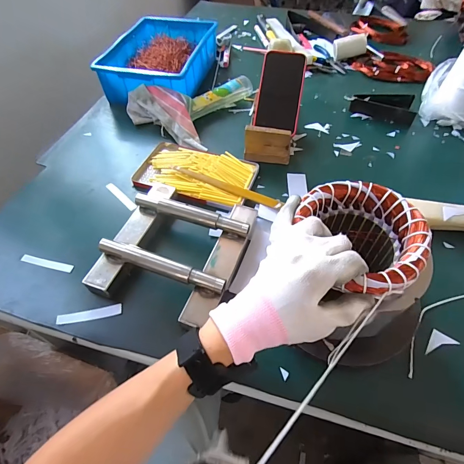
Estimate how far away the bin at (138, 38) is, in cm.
73.7
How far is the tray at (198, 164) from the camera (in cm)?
55.0
